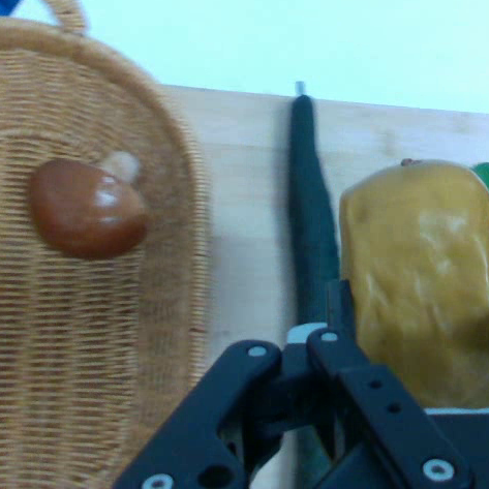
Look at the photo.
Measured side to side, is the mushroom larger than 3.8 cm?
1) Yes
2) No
1
